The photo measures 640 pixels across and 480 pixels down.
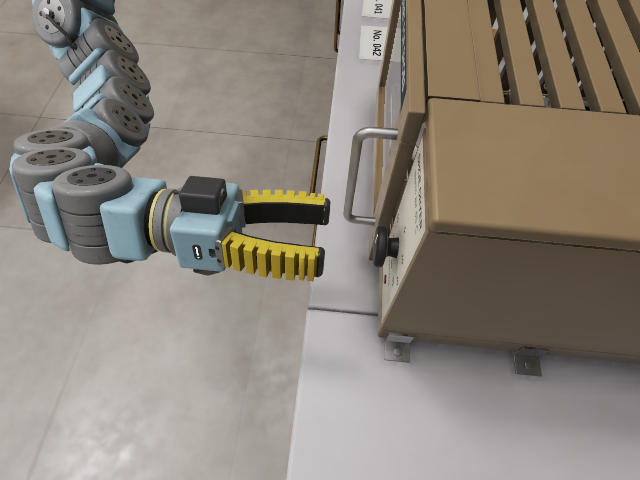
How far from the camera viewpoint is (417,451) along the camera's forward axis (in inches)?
17.63

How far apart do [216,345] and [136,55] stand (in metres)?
1.008

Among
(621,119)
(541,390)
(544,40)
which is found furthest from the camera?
(541,390)

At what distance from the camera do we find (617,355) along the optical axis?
475mm

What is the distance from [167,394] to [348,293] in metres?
1.085

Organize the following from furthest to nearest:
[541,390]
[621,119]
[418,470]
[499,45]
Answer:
[499,45] > [541,390] > [418,470] > [621,119]

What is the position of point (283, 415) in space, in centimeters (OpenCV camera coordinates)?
(-11.8, 56.9, 134.2)

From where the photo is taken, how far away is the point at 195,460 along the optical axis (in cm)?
127.4

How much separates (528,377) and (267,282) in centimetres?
117.1

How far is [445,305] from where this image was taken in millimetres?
397

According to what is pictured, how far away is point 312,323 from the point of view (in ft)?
1.693

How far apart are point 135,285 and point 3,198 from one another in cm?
74.5

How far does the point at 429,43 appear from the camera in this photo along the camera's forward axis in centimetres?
36.5

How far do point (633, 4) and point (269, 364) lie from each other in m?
1.303

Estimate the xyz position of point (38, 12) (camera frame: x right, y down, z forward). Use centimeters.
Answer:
(-45.2, -36.5, 66.4)

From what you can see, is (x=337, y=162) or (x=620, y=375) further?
(x=337, y=162)

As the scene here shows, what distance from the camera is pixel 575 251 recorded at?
0.947 feet

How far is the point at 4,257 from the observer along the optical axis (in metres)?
1.602

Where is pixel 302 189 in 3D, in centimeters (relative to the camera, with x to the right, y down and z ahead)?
(-7.6, -21.8, 178.9)

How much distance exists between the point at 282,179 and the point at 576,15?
58.27 inches

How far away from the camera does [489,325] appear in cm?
43.2

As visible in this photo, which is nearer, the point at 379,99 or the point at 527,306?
the point at 527,306

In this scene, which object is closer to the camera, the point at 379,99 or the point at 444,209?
the point at 444,209
